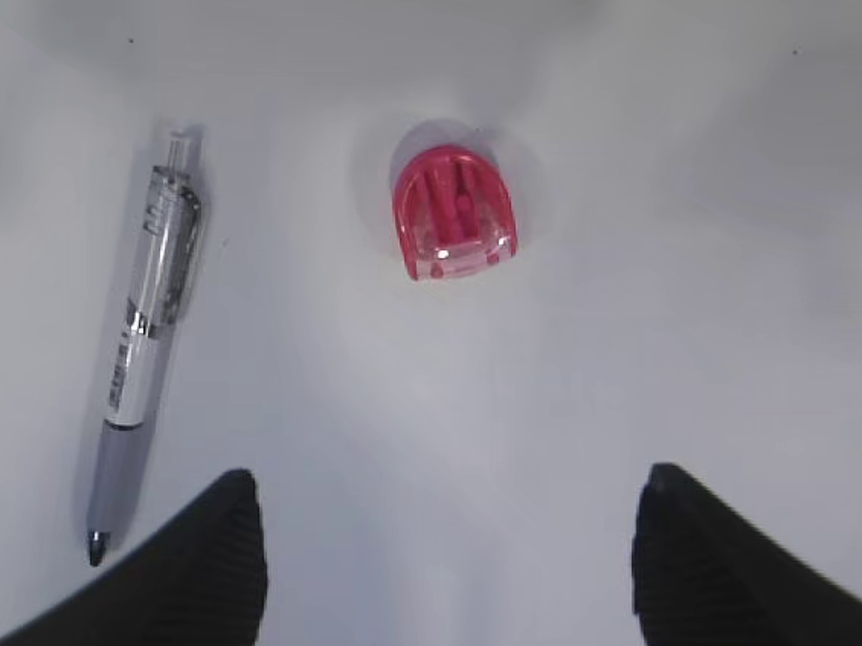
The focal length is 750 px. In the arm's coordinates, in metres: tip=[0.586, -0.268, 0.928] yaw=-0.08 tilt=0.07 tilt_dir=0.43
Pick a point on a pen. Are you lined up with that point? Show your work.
Pen: pixel (173, 208)
Where the gripper would land: (414, 263)
Error right in the image ≈ -0.073 m
Error up in the image ≈ 0.017 m
Image right, in the arm's axes = (cos(yaw), sin(yaw)) = (cos(-0.08), sin(-0.08)) = (0.997, -0.080)
Image up, in the arm's axes = (-sin(yaw), cos(yaw)) = (0.080, 0.997)
Move = error right * image right + error up * image up = -0.073 * (0.997, -0.080) + 0.017 * (0.080, 0.997) = (-0.071, 0.023) m
Target = tip + move = (0.586, -0.268) + (-0.071, 0.023) = (0.515, -0.245) m
Distance to move = sqrt((-0.071)^2 + 0.023^2) = 0.075 m
Lined up (within 0.02 m)? 0.075 >= 0.02, so no
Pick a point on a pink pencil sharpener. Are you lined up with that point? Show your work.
Pink pencil sharpener: pixel (452, 200)
Where the gripper would land: (414, 263)
Error right in the image ≈ 0.011 m
Error up in the image ≈ 0.020 m
Image right, in the arm's axes = (cos(yaw), sin(yaw)) = (cos(-0.08), sin(-0.08)) = (0.997, -0.080)
Image up, in the arm's axes = (-sin(yaw), cos(yaw)) = (0.080, 0.997)
Move = error right * image right + error up * image up = 0.011 * (0.997, -0.080) + 0.020 * (0.080, 0.997) = (0.013, 0.019) m
Target = tip + move = (0.586, -0.268) + (0.013, 0.019) = (0.599, -0.249) m
Distance to move = sqrt(0.013^2 + 0.019^2) = 0.023 m
Lined up (within 0.02 m)? 0.023 >= 0.02, so no
